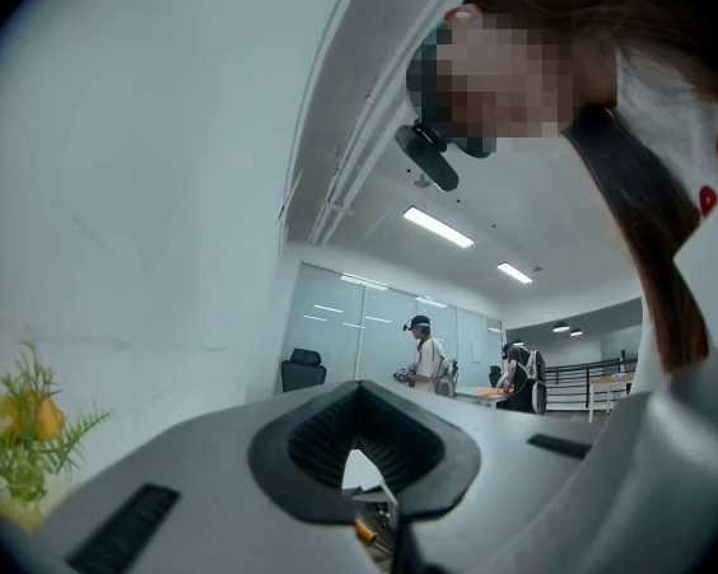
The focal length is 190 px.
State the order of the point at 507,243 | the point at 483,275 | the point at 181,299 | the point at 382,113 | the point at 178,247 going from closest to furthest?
1. the point at 178,247
2. the point at 181,299
3. the point at 382,113
4. the point at 507,243
5. the point at 483,275

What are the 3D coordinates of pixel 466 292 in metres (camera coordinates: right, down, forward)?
(2.408, 0.111, 3.987)

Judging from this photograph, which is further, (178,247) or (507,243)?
(507,243)

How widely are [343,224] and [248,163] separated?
8.729ft

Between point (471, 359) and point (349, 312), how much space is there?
9.181 ft

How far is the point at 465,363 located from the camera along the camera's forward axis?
3.376 meters

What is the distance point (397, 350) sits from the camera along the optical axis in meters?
2.868

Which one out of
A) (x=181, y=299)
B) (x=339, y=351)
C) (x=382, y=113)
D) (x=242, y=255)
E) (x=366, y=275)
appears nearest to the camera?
(x=181, y=299)

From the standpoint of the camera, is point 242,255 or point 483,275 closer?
point 242,255

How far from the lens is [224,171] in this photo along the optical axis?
14.07 inches

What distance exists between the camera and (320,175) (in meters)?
2.502

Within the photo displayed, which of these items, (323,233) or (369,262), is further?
(369,262)

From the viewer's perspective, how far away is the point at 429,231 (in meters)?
3.240

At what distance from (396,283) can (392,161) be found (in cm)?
186.7

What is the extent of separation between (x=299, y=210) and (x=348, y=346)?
2175 mm

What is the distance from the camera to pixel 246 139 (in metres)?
0.391

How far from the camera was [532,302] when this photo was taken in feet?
13.170

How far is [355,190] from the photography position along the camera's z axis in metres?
1.811

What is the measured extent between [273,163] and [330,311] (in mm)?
2107

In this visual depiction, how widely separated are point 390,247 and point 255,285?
2.600 meters

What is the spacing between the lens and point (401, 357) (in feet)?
9.422

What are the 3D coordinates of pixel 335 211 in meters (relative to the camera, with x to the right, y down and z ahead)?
(-0.290, -0.935, 2.284)

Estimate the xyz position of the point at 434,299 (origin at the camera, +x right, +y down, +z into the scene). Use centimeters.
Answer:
(142.8, 23.9, 348.3)
